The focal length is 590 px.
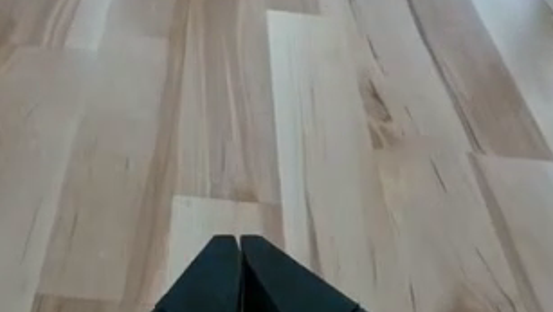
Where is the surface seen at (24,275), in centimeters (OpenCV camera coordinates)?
(-8.7, 4.1, 19.1)

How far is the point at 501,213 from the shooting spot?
25.9 centimetres

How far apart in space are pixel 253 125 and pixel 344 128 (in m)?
0.043

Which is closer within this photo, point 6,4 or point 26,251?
point 26,251

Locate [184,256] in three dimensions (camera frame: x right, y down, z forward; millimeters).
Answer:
(-34, 37, 210)

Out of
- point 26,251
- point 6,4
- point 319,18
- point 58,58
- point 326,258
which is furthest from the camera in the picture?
point 319,18

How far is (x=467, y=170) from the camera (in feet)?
0.900

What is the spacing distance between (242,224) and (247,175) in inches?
1.02

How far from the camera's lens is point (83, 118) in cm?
24.8

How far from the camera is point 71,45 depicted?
282 mm

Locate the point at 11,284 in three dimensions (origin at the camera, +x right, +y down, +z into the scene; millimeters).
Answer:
(-90, 44, 187)

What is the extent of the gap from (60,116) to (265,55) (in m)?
0.113

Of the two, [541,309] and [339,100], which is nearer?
[541,309]

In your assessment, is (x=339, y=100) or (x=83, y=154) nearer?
(x=83, y=154)

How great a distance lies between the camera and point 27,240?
0.656 feet

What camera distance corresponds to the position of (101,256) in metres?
0.202

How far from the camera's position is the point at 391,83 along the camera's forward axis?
1.016 feet

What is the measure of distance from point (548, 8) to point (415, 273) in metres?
0.250

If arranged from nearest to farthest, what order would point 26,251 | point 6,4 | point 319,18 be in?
1. point 26,251
2. point 6,4
3. point 319,18

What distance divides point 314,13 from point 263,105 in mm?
91

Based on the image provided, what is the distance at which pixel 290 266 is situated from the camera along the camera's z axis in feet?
0.300

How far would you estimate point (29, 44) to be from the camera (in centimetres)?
27.7

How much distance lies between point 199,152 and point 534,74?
198mm
